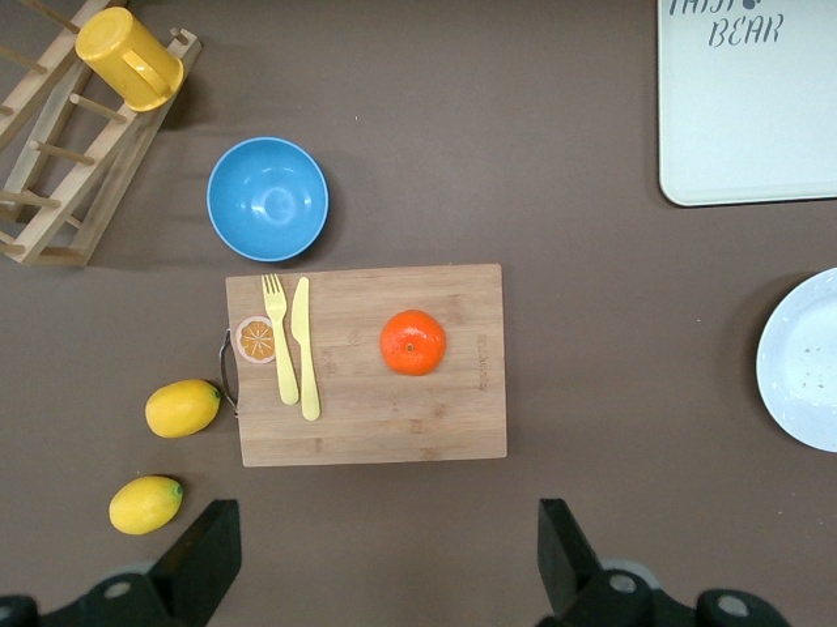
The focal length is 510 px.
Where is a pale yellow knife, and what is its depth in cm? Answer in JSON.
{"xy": [301, 325], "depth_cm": 60.3}
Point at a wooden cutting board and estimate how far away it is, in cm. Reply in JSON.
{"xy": [382, 414], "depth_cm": 61.6}
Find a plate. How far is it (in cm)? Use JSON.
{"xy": [798, 346], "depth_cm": 60.6}
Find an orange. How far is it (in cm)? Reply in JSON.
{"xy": [413, 342], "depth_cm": 55.3}
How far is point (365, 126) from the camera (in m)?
0.59
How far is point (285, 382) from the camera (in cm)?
61.2
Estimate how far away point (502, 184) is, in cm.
59.8
